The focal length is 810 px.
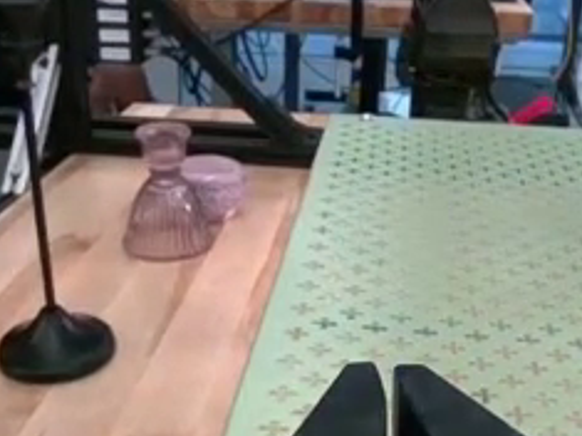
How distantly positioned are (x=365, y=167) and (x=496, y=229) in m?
0.083

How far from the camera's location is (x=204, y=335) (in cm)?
50.7

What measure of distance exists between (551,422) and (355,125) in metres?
0.269

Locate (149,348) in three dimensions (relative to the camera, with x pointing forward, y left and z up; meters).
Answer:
(0.492, 0.086, -0.080)

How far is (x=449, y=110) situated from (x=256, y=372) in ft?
1.858

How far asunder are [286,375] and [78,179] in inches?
22.20

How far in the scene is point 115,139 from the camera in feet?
2.693

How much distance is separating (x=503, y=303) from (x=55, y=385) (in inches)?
11.17

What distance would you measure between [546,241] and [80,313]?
0.305 metres

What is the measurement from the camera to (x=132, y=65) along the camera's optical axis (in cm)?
87.2

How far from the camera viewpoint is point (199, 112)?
890mm

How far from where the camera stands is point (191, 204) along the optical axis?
624mm

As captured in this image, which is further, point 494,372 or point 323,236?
point 323,236

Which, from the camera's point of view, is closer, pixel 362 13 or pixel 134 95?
pixel 134 95

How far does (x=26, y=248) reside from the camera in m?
0.618

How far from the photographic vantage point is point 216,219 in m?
0.665

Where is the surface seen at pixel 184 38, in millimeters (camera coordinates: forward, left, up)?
(761, 97, 165)

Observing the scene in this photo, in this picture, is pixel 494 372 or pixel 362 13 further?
pixel 362 13

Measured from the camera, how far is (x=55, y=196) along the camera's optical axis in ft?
2.340

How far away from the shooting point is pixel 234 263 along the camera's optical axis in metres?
0.600

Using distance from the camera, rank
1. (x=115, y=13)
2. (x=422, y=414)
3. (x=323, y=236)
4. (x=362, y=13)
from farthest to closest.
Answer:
(x=362, y=13), (x=115, y=13), (x=323, y=236), (x=422, y=414)

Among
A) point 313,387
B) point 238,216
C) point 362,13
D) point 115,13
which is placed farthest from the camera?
point 362,13

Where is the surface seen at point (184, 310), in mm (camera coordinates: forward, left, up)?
(534, 70, -62)
